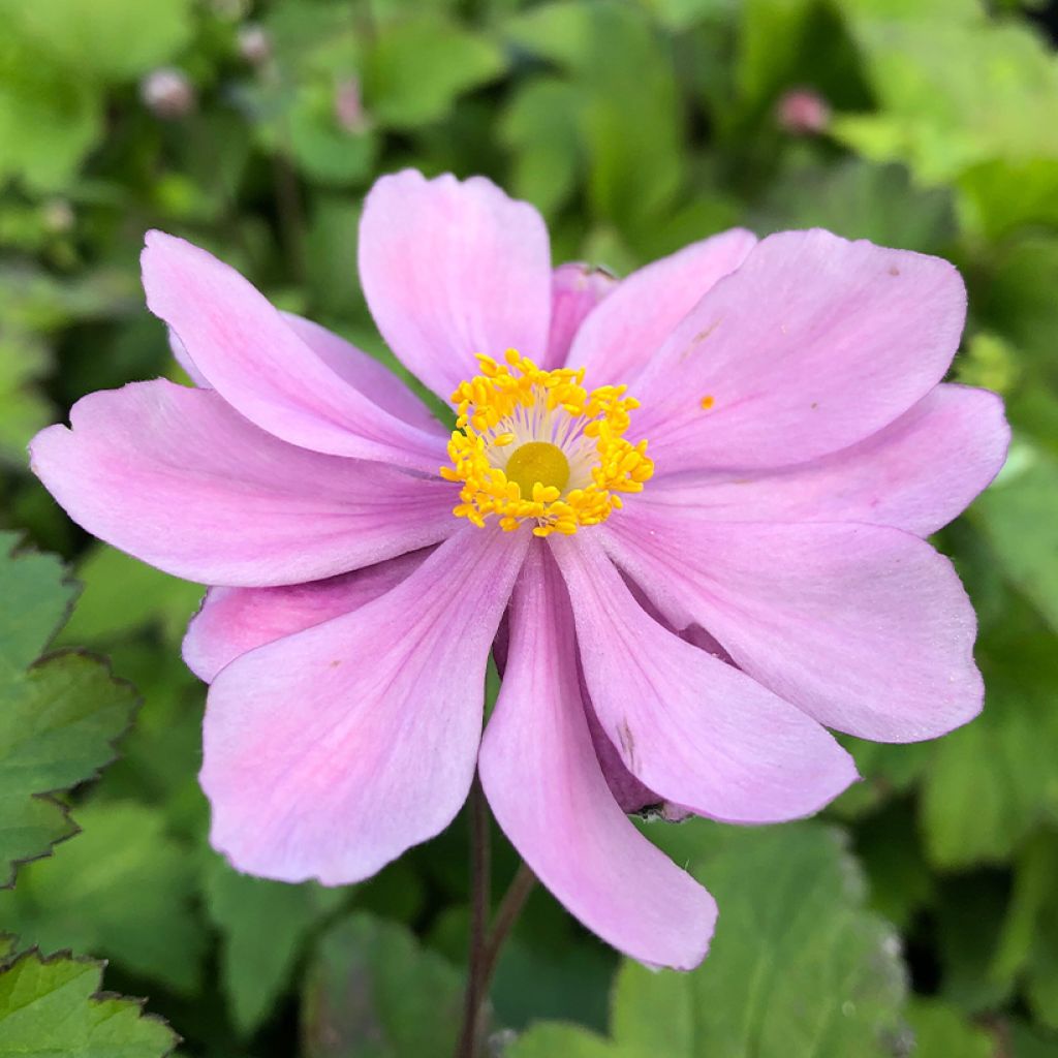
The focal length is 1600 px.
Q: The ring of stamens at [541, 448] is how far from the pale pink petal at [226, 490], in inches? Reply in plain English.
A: The real-world distance between the pale pink petal at [226, 490] and the ring of stamens at [541, 448] is approximately 1.1 in.
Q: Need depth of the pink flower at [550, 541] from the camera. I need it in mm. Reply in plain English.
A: From where the picture was taken, the pink flower at [550, 541] is about 123 mm away.
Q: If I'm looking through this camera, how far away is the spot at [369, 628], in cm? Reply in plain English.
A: The camera sees the spot at [369, 628] at a depth of 11.3 cm.
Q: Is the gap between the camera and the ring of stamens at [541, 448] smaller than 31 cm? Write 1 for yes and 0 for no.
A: 1
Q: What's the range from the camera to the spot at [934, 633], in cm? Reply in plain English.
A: Seen from the camera, the spot at [934, 633] lies at a depth of 10.9 cm.
